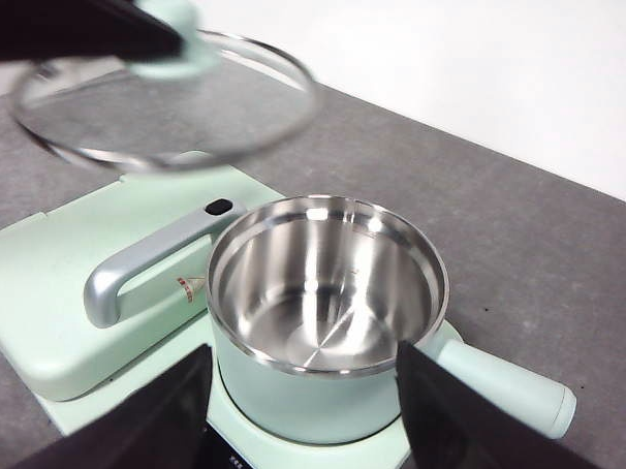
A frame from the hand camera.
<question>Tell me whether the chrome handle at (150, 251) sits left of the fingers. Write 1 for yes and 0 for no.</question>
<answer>1</answer>
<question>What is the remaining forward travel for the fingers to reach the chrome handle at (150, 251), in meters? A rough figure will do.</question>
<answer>0.21 meters</answer>
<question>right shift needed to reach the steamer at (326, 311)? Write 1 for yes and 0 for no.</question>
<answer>1</answer>
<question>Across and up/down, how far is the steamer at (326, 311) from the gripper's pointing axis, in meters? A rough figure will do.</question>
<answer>right by 0.02 meters, down by 0.11 meters</answer>
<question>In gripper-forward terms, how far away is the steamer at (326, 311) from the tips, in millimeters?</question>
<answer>221 millimeters</answer>
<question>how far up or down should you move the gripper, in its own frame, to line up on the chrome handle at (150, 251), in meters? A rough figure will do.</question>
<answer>down by 0.05 meters</answer>
